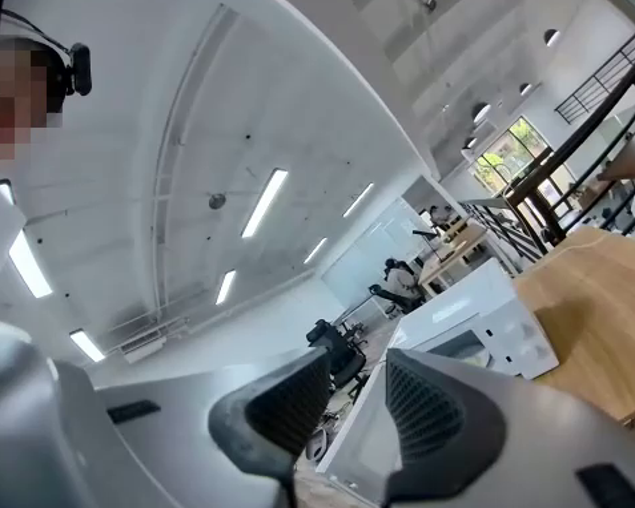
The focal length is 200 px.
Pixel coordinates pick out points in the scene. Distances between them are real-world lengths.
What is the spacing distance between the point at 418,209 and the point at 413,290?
3.250 meters

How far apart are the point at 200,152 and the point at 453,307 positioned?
2943 mm

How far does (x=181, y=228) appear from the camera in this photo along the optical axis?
9.882 feet

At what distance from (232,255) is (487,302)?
485.3 cm

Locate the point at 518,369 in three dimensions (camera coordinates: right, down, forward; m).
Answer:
(0.458, 0.282, 0.286)

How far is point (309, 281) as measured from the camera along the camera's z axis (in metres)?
6.804

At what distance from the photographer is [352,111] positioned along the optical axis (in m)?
3.064

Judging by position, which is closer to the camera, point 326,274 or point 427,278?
point 427,278

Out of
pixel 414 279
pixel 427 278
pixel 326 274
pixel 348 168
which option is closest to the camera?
pixel 427 278

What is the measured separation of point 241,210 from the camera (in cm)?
368.5

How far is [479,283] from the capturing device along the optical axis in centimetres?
44.6

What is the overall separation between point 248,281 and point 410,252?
4667mm

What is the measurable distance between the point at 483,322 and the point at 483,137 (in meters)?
6.980

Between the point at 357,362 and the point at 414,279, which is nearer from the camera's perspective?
the point at 357,362

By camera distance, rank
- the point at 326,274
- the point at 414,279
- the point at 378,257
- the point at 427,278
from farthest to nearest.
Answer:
1. the point at 326,274
2. the point at 378,257
3. the point at 414,279
4. the point at 427,278

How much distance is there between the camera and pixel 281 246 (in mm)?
5829

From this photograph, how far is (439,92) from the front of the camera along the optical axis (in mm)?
3166

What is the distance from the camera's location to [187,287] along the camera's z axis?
4.355m

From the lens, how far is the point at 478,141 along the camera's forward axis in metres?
4.320

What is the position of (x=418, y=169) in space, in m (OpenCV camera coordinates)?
(2.629, -2.303, 4.668)

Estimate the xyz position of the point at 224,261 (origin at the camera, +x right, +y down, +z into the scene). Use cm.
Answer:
(-214.0, 16.4, 456.0)

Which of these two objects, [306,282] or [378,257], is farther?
[306,282]

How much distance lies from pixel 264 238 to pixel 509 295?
4.966m
